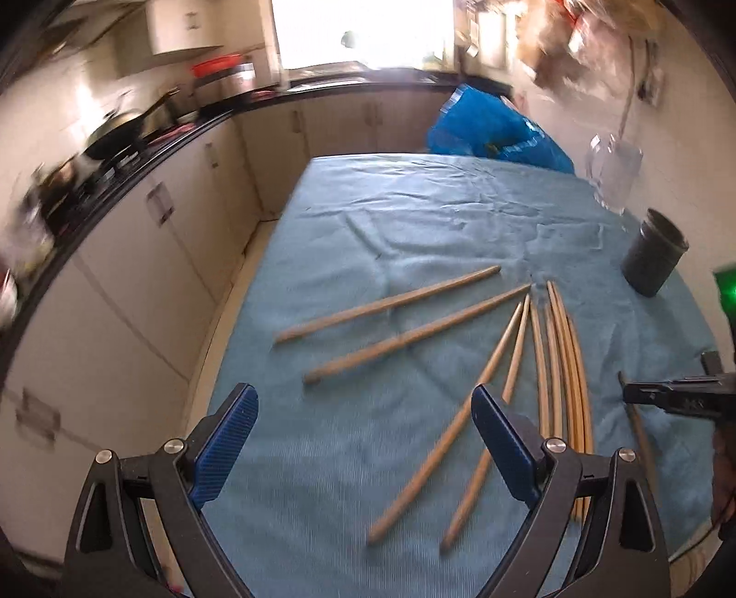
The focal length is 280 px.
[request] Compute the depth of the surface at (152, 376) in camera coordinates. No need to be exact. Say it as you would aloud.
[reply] Seventy-two centimetres.
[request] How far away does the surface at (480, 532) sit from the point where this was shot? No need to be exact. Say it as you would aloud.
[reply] Thirteen centimetres.
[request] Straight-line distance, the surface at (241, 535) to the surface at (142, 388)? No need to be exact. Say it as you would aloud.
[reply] Eighty-two centimetres.
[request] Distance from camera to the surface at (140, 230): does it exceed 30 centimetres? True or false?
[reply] True.
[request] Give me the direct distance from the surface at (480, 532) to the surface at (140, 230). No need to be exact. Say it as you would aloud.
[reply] One hundred three centimetres.
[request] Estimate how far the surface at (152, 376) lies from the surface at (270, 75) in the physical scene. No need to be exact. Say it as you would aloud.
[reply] One hundred eighty-three centimetres.
